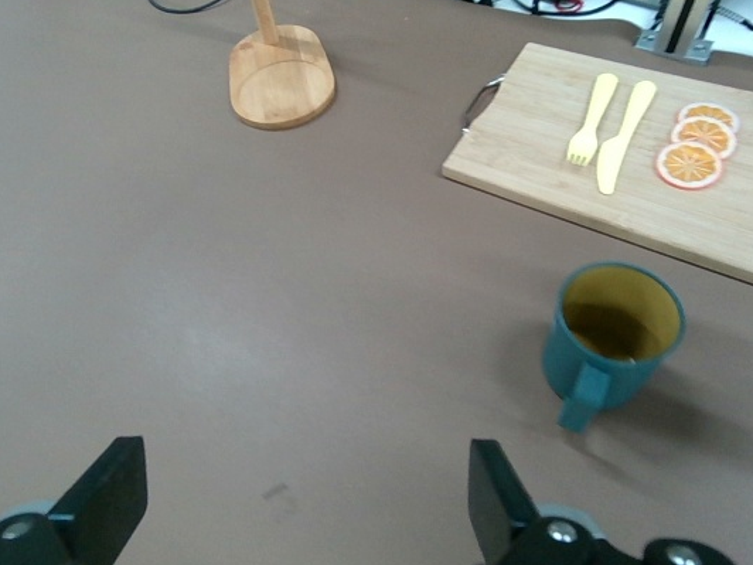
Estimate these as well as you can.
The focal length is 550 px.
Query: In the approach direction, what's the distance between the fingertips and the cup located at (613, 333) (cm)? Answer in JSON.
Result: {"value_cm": 28.4}
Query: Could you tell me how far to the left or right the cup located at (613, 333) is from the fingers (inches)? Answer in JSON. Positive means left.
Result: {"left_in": -9.2}
